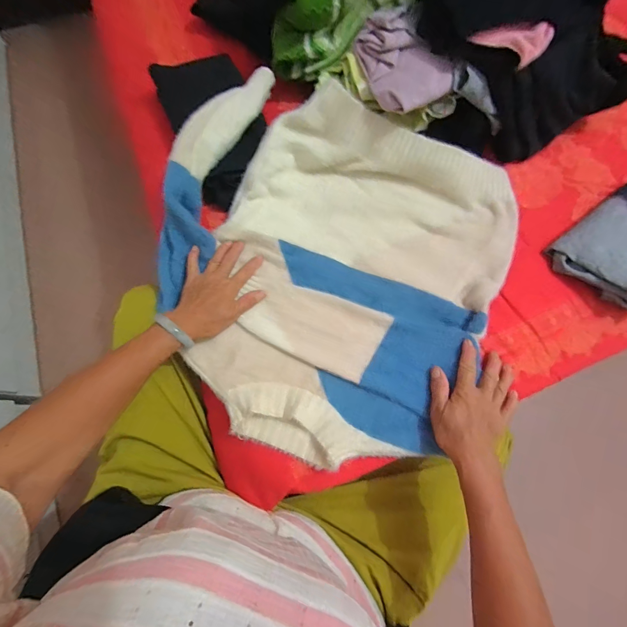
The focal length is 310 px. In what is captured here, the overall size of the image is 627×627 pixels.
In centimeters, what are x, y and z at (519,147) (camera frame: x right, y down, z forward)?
(37.0, -29.8, 56.5)

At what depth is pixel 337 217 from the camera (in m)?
0.526

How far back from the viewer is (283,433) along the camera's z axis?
0.417 m

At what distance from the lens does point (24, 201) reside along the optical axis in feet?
3.435

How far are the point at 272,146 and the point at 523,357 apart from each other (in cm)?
50.2

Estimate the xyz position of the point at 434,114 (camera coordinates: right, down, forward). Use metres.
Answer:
(0.197, -0.324, 0.513)

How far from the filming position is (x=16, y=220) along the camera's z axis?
997 mm

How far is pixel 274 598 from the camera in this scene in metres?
0.212

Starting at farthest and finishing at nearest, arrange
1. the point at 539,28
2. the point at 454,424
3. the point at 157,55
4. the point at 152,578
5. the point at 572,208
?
the point at 157,55 → the point at 572,208 → the point at 539,28 → the point at 454,424 → the point at 152,578

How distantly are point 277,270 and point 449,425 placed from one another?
0.325 meters

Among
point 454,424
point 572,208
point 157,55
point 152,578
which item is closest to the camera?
point 152,578

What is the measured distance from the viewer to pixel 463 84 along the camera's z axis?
18.18 inches

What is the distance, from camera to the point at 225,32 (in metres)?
0.646

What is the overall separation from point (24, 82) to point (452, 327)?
1.671 m

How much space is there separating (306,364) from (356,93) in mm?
439

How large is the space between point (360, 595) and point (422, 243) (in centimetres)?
48.1

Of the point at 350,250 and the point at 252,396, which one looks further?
the point at 350,250

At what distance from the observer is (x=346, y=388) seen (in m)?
0.435

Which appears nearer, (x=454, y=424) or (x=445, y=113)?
(x=454, y=424)

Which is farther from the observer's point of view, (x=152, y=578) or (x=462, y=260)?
(x=462, y=260)

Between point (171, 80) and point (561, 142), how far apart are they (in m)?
0.733

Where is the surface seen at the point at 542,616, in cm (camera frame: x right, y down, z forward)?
(21.3, 28.1, 29.2)

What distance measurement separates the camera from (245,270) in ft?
1.594
